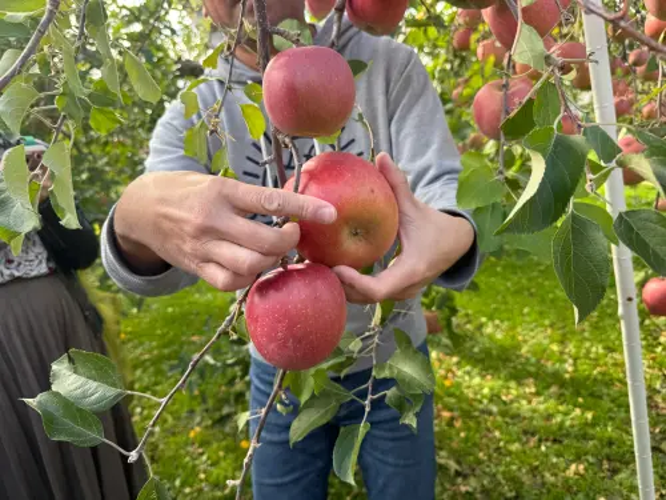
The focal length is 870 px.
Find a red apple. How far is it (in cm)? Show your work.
Pixel: (352, 208)
Edge pixels: (336, 152), (360, 268)
Size in the image = √((360 - 336)² + (268 - 152)²) = 118 px
Actual size ≈ 9.0 cm
Depth = focal length × actual size / size in the image = 870 × 9.0 / 118 = 66.4 cm
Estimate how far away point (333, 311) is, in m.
0.66
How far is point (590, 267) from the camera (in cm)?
57.4
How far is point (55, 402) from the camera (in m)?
0.67
